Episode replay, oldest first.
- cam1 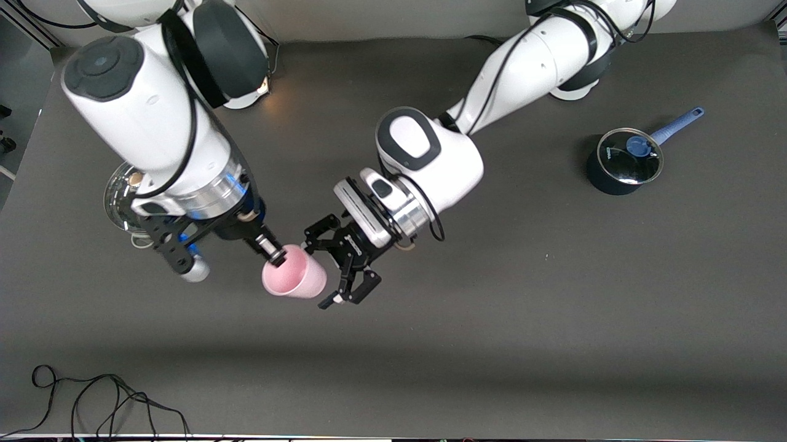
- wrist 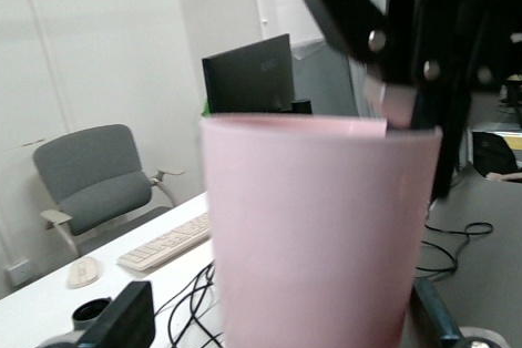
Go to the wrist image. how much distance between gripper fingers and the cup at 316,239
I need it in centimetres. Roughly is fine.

7

